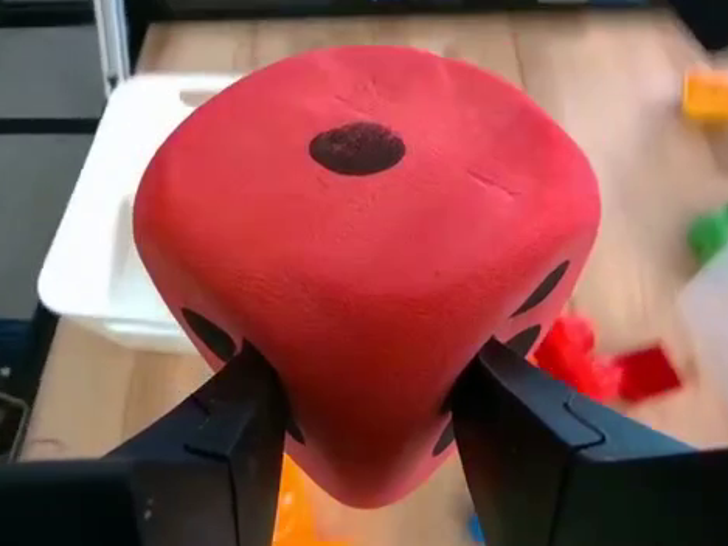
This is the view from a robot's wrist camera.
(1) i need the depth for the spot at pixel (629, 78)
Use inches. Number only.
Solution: 19.0
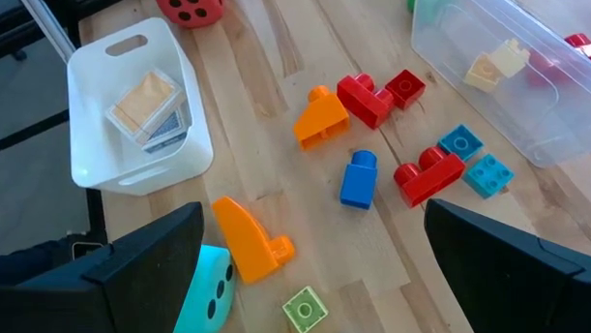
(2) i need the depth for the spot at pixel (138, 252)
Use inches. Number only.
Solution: 2.7
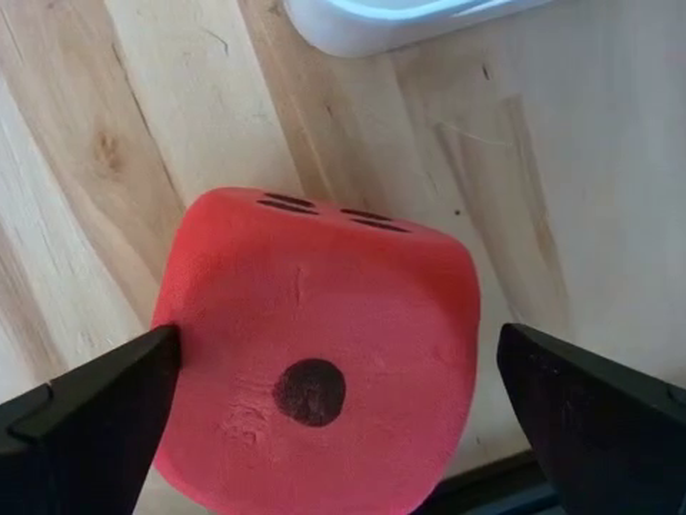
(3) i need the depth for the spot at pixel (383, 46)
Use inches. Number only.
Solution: 6.2
